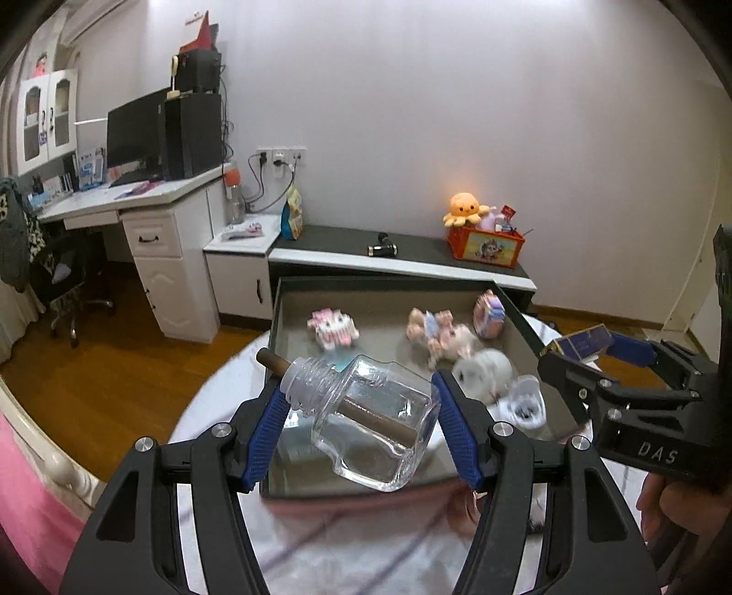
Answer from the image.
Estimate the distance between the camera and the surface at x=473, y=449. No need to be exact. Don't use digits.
Three inches
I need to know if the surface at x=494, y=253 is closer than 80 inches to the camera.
Yes
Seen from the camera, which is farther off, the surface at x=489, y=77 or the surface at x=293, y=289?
The surface at x=489, y=77
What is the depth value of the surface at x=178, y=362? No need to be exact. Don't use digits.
Forty-two inches
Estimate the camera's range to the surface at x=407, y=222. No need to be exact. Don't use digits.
Fifty-three inches
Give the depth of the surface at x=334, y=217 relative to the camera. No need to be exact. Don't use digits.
Fifty-three inches
